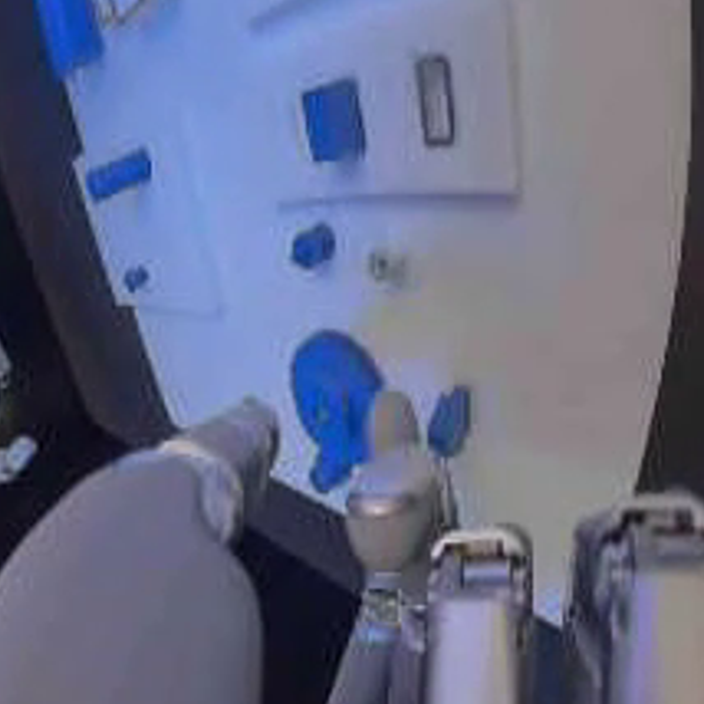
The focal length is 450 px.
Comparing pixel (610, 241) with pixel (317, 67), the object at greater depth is pixel (317, 67).
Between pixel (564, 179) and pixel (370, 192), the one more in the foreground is pixel (564, 179).
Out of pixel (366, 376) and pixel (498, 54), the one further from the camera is pixel (366, 376).
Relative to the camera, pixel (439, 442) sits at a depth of 17.4 centimetres.
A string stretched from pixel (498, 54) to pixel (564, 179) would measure 3.7 centimetres.
